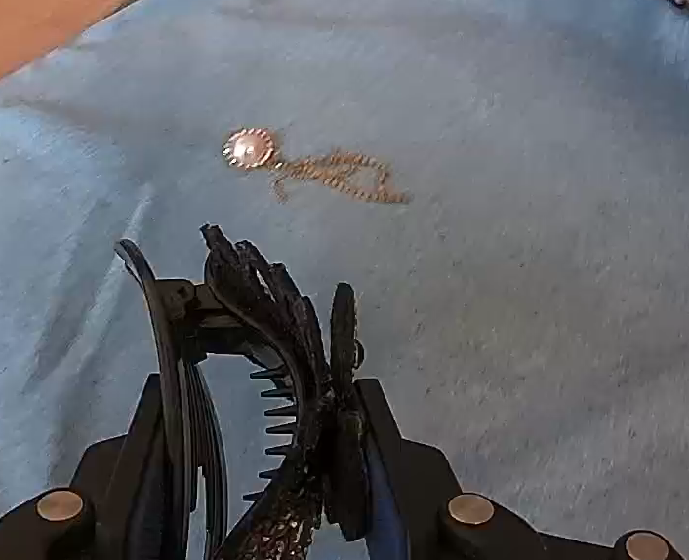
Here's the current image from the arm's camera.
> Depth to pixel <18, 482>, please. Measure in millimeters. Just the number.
166
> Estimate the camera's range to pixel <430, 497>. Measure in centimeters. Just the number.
8.2
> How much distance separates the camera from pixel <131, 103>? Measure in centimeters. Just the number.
29.4
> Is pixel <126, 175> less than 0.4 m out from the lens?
yes
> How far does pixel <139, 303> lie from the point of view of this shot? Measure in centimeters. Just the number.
20.5
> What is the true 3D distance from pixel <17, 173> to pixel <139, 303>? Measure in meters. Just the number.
0.137
